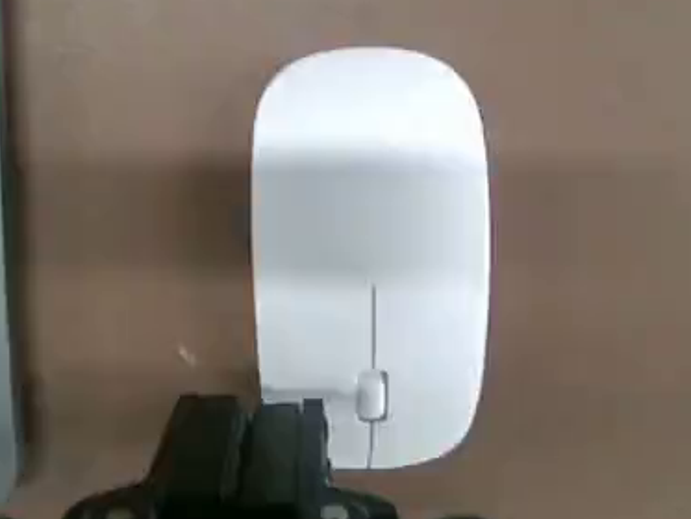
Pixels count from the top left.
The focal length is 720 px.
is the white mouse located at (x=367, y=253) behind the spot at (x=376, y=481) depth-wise Nope
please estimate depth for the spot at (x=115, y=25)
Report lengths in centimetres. 17.5 cm
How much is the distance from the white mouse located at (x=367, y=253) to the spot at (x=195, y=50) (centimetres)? 6.8 cm
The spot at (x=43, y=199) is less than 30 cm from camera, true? Yep
